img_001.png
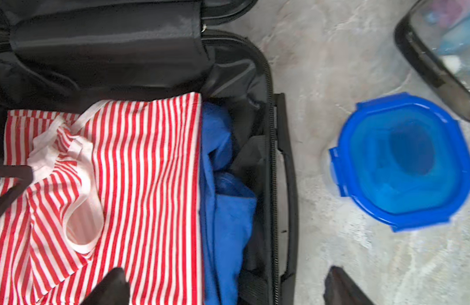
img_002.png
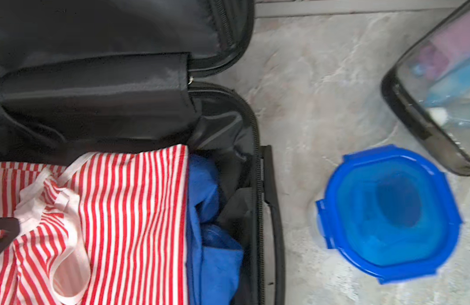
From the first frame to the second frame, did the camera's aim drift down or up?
up
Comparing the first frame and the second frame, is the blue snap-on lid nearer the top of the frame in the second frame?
no
